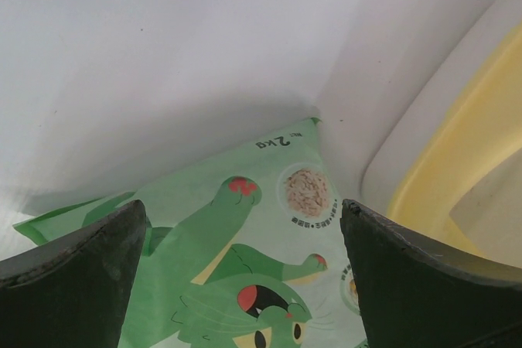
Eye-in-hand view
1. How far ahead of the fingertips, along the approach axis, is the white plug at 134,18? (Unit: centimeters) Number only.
Not in the image.
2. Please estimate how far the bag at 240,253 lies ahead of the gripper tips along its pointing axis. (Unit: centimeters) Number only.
1.0
